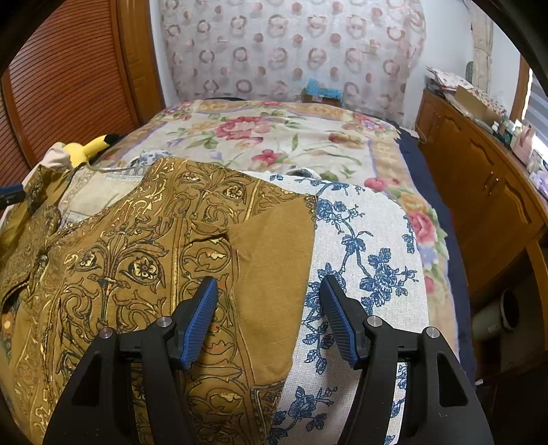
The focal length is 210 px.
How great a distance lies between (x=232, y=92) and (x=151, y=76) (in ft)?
2.773

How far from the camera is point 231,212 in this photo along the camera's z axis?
0.159 meters

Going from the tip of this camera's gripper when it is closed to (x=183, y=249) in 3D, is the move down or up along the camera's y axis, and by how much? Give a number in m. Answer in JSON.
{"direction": "up", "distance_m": 0.020}

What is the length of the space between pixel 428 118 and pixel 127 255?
1990 mm

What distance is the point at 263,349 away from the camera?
0.315 feet

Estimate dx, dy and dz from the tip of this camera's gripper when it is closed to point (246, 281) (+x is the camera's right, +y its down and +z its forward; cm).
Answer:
(-1.4, -0.4, -0.7)

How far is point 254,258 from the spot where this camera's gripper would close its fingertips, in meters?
0.019

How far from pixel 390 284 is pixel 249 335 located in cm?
9.8

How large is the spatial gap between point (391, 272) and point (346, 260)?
0.118ft

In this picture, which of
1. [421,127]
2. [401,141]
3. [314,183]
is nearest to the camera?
[314,183]

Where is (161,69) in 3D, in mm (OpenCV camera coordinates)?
(-1067, -1571, 1459)

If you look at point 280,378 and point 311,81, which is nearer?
point 280,378

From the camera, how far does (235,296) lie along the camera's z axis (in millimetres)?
116

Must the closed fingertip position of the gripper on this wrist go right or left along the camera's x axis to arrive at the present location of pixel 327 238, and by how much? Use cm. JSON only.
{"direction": "right", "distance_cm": 4.2}

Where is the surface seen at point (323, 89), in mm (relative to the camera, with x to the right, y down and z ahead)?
(445, -1115, 1409)

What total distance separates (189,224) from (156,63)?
2.253 m

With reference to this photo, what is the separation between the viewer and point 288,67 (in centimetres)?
138.4

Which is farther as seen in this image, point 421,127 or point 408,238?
point 421,127

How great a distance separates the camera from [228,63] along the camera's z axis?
142.1 cm

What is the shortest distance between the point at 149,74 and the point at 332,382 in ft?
7.466

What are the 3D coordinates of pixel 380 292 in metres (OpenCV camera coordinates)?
(0.074, 0.043, 0.120)

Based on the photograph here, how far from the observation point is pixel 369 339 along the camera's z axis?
0.067m

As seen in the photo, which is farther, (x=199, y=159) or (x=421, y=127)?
(x=421, y=127)

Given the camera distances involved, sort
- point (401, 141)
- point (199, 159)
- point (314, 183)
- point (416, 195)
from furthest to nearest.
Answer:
point (401, 141), point (199, 159), point (416, 195), point (314, 183)

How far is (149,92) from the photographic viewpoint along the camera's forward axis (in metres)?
1.460

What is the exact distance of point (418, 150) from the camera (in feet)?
2.648

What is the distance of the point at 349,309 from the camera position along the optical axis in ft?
0.277
